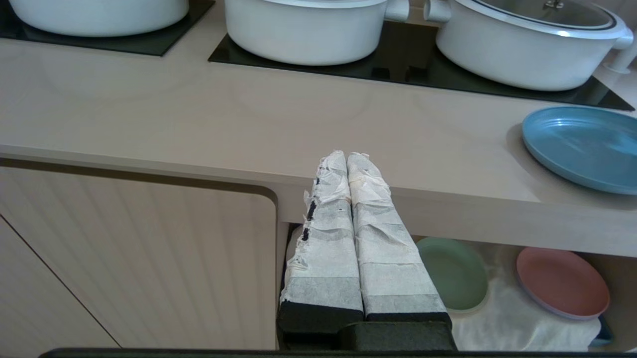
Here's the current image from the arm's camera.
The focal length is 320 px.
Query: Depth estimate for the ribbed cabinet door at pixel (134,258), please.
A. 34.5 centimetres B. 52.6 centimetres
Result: B
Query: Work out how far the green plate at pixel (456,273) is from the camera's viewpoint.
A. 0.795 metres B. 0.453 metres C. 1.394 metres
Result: A
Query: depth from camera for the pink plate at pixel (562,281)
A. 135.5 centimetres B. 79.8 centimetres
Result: B
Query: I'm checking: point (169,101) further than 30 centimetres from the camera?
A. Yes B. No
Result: A
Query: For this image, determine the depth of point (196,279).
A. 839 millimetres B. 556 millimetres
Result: B
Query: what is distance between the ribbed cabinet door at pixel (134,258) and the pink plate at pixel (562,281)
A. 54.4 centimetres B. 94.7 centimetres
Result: B
